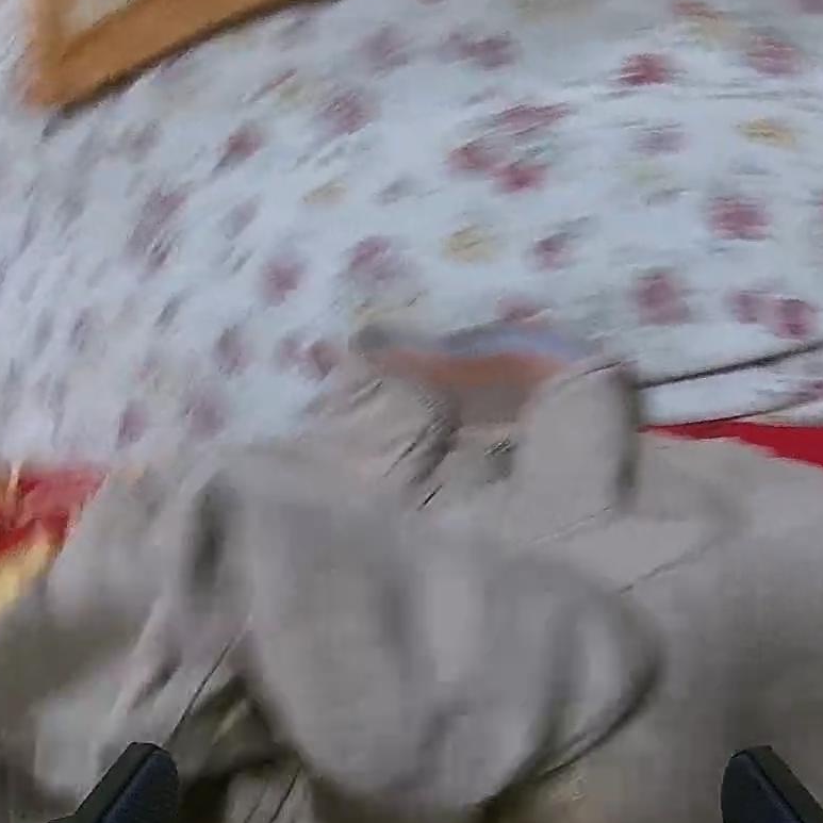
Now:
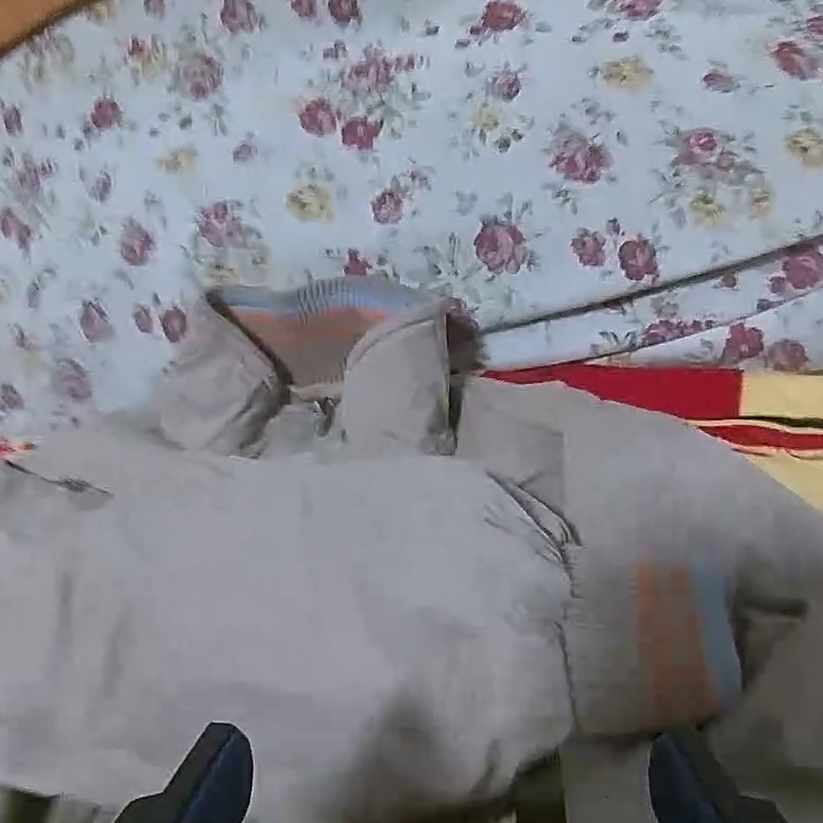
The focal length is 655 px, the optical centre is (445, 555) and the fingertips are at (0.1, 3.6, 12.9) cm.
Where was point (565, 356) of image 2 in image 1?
[724, 411]
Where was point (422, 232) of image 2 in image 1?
[582, 282]
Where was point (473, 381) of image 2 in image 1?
[648, 435]
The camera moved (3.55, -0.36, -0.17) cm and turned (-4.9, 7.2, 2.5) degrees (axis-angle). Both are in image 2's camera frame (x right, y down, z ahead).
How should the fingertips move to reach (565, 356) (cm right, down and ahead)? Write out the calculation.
In image 1: (724, 411)
Lens distortion: too large to triangulate
Depth by eye ≈ 31.0 cm
Right of the camera ≈ 6.0 cm
Down from the camera ≈ -9.9 cm
From the fingertips = (right, down, depth) − fingertips = (6.0, -9.9, 31.0) − (0.1, 3.6, 12.9) = (5.9, -13.5, 18.1) cm
If I closed now, would that point be between the fingertips? no
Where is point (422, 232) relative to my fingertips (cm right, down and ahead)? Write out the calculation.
In image 1: (582, 282)
Lens distortion: too large to triangulate
Depth by eye ≈ 29.3 cm
Right of the camera ≈ -1.1 cm
Down from the camera ≈ -15.8 cm
From the fingertips = (right, down, depth) − fingertips = (-1.1, -15.8, 29.3) − (0.1, 3.6, 12.9) = (-1.2, -19.4, 16.4) cm
If I closed now, would that point be between the fingertips? no
